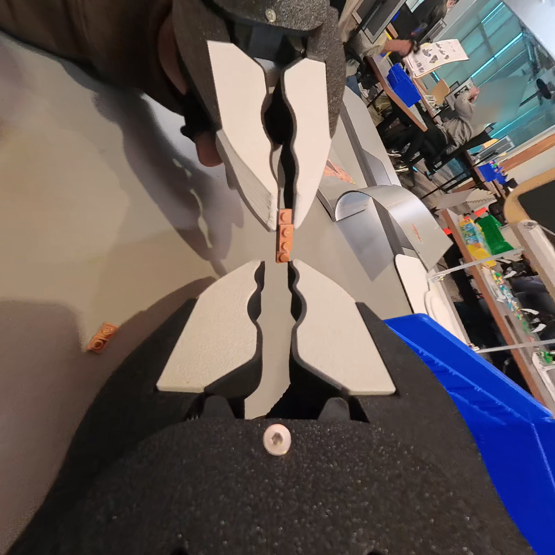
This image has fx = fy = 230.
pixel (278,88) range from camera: 12.7 centimeters.
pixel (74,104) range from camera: 18.0 centimeters.
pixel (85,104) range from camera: 18.6 centimeters.
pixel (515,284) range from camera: 171.5 centimeters.
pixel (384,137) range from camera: 376.7 centimeters.
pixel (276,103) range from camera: 13.4 centimeters.
